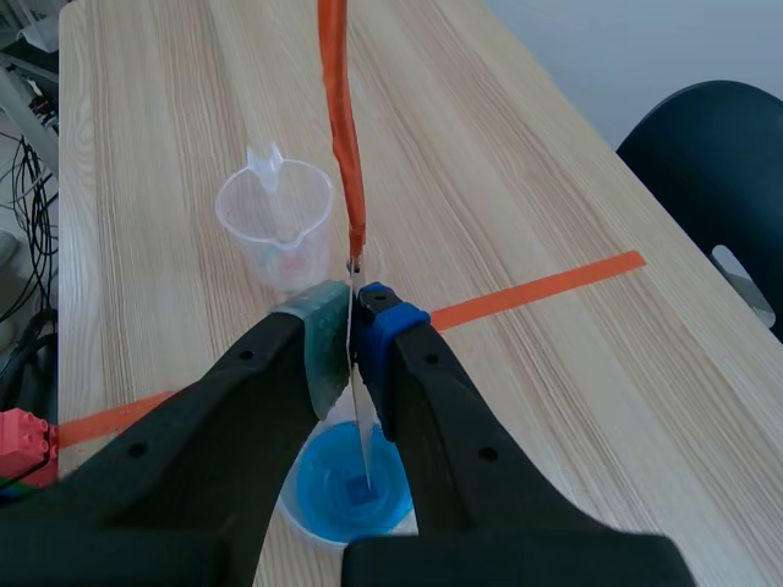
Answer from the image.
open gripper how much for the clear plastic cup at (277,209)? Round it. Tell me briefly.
10 centimetres, roughly.
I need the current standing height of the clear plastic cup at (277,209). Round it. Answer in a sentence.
I'd say 9 centimetres.
